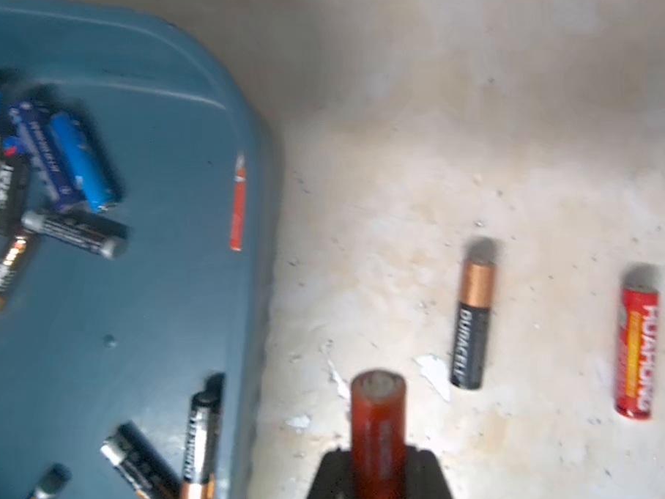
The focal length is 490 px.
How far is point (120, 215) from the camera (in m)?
0.218
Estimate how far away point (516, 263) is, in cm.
20.6
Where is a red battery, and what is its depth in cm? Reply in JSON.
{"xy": [638, 319], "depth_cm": 19.1}
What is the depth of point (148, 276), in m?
0.218
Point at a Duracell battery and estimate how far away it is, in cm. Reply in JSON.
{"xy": [477, 279], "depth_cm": 19.5}
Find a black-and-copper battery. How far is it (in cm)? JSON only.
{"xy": [203, 420], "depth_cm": 20.7}
